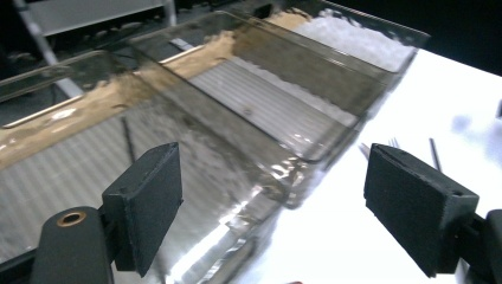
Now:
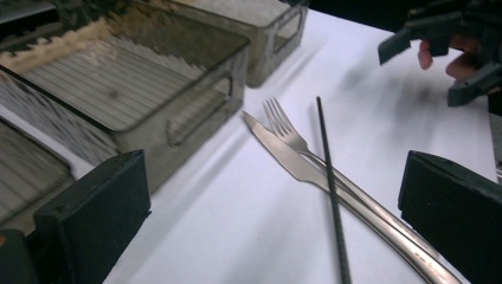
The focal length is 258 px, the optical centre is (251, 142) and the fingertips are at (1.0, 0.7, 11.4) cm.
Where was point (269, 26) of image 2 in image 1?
[399, 71]
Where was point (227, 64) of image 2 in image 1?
[371, 108]
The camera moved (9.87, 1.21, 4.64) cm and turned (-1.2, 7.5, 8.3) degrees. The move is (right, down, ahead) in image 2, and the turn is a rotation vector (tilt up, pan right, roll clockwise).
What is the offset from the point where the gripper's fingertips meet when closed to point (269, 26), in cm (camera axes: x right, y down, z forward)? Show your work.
Same point in image 1: (399, 71)
Lens distortion: small
Corrected for the turn = (399, 71) rotated by (1.2, -7.5, -8.3) degrees = (347, 52)
Parallax in x = 347 − 269 = 78 px
Pixels from centre = 347 − 251 = 96 px
Depth = (focal length × move right − pixels from centre × move ahead) / parallax = (258 × 9.87 − 96 × 4.64) / 78 = (2546.46 − 445.44) / 78 = 2101.02 / 78 = 26.9 cm
Right of the camera = (x − centre x) × depth / focal length = (269 − 251) × 26.9 / 258 = 1.9 cm
Down from the camera = (y − centre y) × depth / focal length = (26 − 142) × 26.9 / 258 = -12.1 cm
From the fingertips = (right, down, depth) − fingertips = (1.9, -12.1, 26.9) − (1.0, 0.7, 11.4) = (0.9, -12.8, 15.5) cm
Between the fingers? no
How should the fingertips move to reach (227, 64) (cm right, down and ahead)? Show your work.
Same point in image 1: (371, 108)
Lens distortion: small
Corrected for the turn = (371, 108) rotated by (1.2, -7.5, -8.3) degrees = (326, 90)
Parallax in x = 326 − 227 = 99 px
Pixels from centre = 326 − 251 = 75 px
Depth = (focal length × move right − pixels from centre × move ahead) / parallax = (258 × 9.87 − 75 × 4.64) / 99 = (2546.46 − 348) / 99 = 2198.46 / 99 = 22.2 cm
Right of the camera = (x − centre x) × depth / focal length = (227 − 251) × 22.2 / 258 = -2.1 cm
Down from the camera = (y − centre y) × depth / focal length = (64 − 142) × 22.2 / 258 = -6.7 cm
From the fingertips = (right, down, depth) − fingertips = (-2.1, -6.7, 22.2) − (1.0, 0.7, 11.4) = (-3.1, -7.4, 10.8) cm
Between the fingers? no
